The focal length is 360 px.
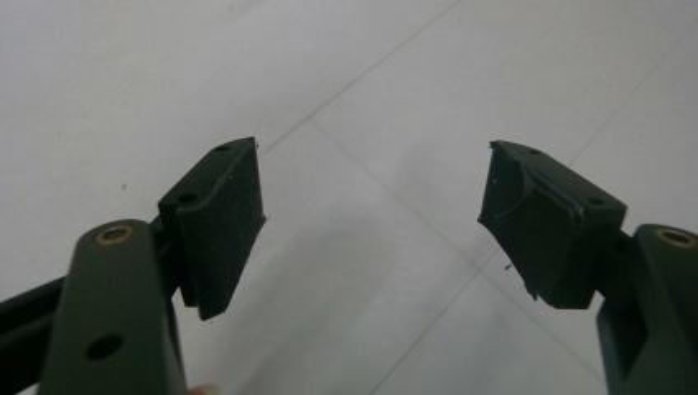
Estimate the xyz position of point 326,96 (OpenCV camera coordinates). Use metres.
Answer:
(-0.010, -0.045, 0.159)

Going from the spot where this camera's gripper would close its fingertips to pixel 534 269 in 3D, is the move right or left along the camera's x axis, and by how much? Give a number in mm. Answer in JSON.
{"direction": "right", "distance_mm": 42}

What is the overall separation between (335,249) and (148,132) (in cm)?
9.6

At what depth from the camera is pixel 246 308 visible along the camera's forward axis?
123 mm

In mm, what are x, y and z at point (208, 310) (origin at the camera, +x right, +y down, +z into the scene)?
(-33, 27, 84)

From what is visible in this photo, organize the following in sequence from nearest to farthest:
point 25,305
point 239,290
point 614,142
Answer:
1. point 25,305
2. point 239,290
3. point 614,142

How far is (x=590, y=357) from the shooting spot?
0.379 feet

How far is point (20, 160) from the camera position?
0.482 feet

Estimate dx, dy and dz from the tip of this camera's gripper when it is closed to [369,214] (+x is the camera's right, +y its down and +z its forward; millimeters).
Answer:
(3, 11, 29)

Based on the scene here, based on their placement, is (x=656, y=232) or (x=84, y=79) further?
(x=84, y=79)

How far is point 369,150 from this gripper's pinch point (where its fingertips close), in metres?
0.04

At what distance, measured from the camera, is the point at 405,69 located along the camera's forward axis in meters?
0.17

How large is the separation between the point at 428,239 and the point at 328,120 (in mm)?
66

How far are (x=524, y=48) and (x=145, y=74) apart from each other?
17.8 centimetres

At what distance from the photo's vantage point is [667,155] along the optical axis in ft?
0.48

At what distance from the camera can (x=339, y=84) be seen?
16.2 centimetres

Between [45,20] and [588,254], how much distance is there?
25.1cm

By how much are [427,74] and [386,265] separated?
0.09 m

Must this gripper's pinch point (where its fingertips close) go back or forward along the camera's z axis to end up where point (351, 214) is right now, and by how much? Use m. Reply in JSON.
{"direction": "forward", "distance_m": 0.029}

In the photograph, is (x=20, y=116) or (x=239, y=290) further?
(x=20, y=116)

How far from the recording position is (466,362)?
0.380 feet

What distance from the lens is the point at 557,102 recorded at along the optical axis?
15.6cm

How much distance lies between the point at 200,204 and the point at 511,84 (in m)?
0.14

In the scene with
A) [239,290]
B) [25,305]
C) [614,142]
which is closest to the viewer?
[25,305]

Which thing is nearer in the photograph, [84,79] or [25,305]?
[25,305]

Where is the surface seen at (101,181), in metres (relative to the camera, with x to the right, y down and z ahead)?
(-0.100, -0.006, 0.143)

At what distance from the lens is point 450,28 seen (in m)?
0.17
